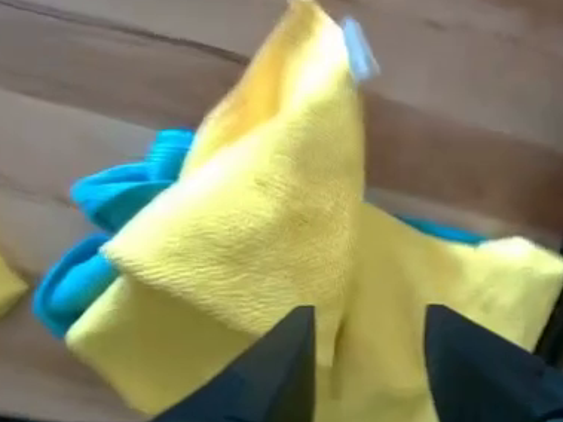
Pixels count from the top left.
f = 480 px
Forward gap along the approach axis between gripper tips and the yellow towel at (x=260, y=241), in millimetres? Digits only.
78
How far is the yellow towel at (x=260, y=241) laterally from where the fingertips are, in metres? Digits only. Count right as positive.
-0.038
